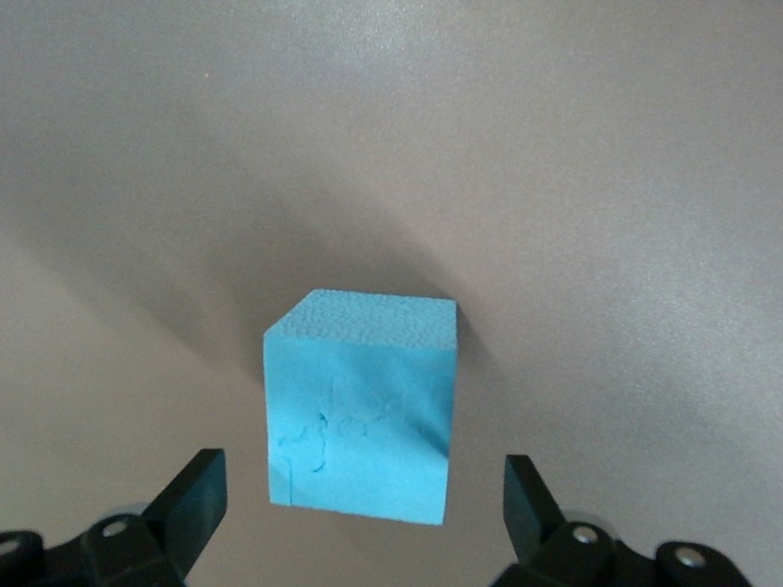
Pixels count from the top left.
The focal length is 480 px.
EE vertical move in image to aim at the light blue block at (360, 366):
Up.
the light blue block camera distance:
141 mm.
